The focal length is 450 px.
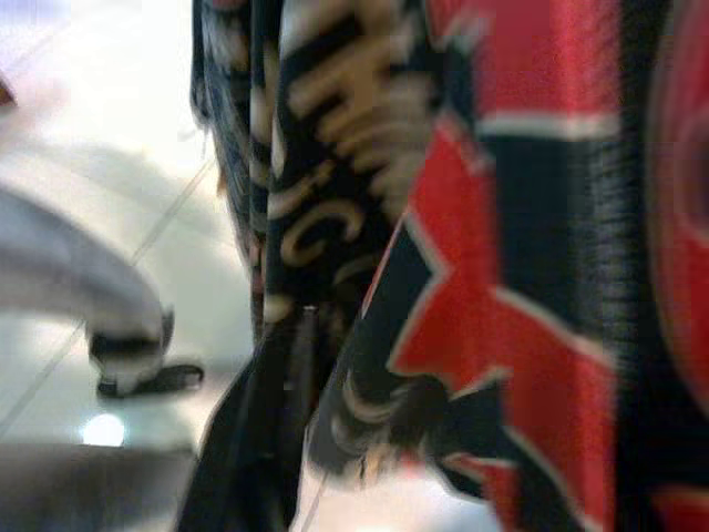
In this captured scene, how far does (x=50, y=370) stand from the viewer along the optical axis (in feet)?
2.50
